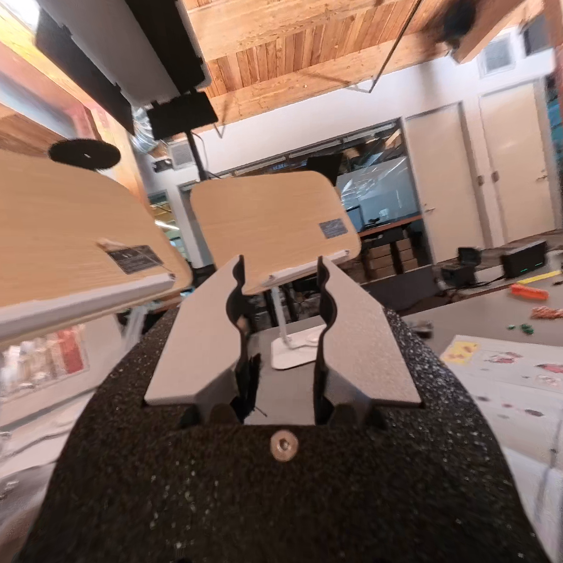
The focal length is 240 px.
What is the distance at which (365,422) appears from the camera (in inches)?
2.62

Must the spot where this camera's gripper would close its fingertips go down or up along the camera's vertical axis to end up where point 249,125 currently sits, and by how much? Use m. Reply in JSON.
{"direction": "up", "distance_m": 2.436}

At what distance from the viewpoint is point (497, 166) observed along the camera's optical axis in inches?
150.30

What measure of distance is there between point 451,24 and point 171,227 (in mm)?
5021

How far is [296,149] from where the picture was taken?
3764 millimetres

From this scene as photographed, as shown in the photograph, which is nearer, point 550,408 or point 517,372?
point 550,408

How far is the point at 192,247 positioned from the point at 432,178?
161.69 inches

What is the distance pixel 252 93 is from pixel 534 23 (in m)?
4.19

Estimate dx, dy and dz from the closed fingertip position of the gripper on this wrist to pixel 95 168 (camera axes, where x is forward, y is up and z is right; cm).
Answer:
(158.9, 82.0, -137.4)

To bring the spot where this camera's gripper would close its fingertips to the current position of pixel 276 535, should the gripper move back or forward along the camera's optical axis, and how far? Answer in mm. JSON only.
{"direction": "back", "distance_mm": 113}

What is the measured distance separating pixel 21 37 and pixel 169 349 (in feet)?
10.05

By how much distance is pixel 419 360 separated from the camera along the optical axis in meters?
0.07

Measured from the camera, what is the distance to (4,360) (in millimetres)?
203

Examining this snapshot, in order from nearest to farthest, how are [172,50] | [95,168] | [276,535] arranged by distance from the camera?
[276,535]
[172,50]
[95,168]

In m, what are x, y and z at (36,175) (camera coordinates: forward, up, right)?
(0.294, 0.132, -0.305)

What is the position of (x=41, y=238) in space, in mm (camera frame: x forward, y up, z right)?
(251, 45, -256)

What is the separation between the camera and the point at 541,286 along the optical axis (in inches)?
18.34

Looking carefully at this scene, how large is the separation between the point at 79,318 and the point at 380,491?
28.8cm

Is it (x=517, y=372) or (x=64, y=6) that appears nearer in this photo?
(x=517, y=372)

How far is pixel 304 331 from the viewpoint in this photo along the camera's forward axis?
1.889 ft

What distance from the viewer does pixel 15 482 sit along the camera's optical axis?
0.17 metres

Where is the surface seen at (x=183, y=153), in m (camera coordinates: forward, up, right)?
(3.713, 2.008, -1.542)

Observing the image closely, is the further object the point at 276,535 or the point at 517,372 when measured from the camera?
the point at 517,372

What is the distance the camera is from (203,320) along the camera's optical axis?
0.09m

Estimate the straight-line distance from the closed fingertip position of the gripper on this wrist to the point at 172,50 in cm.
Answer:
59.2

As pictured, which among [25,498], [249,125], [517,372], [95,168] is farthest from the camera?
[249,125]

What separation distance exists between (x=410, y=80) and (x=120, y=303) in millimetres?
5095
